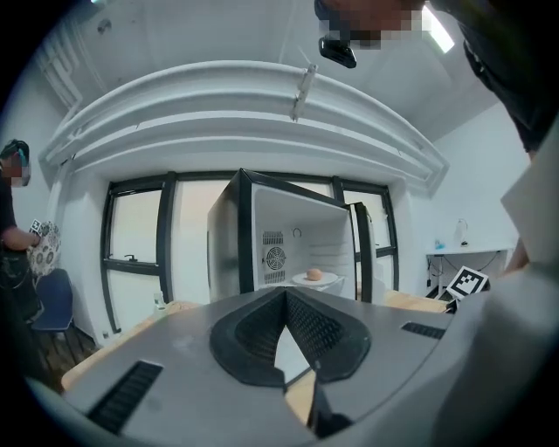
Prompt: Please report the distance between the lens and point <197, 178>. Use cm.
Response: It's about 107.3 centimeters away.

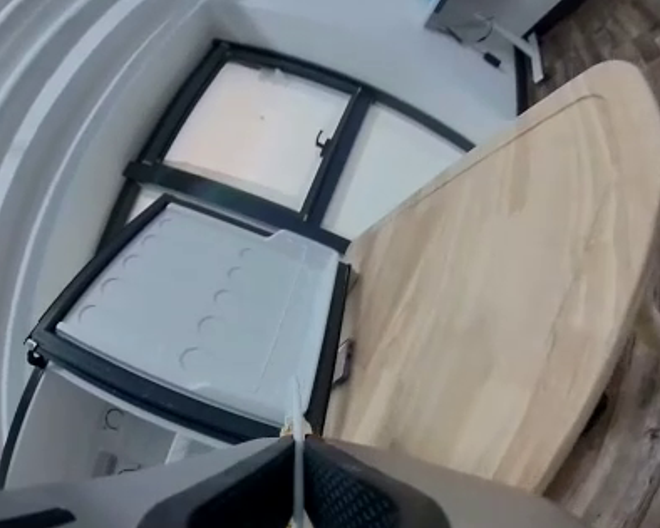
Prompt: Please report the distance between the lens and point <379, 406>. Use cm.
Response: It's about 26.3 centimeters away.

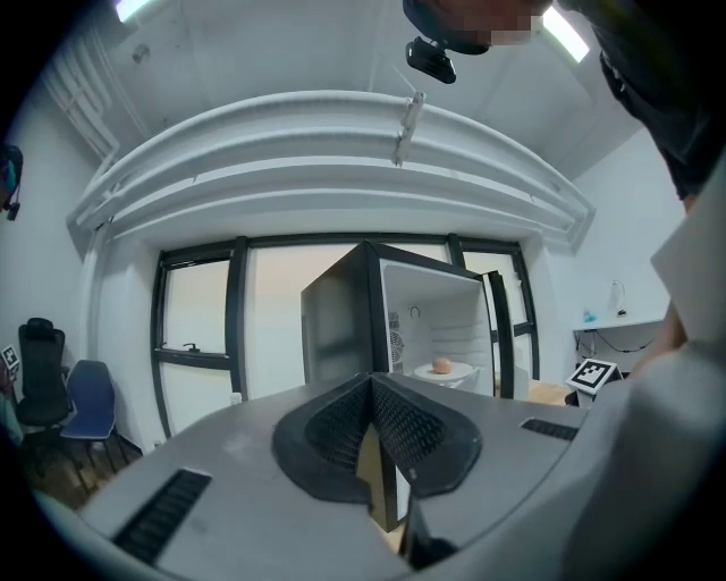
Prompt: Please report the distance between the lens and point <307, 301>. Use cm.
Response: It's about 40.8 centimeters away.

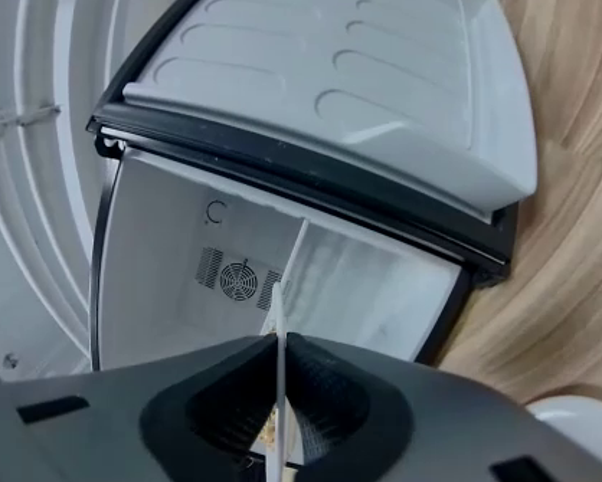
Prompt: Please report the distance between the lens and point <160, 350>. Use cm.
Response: It's about 36.5 centimeters away.

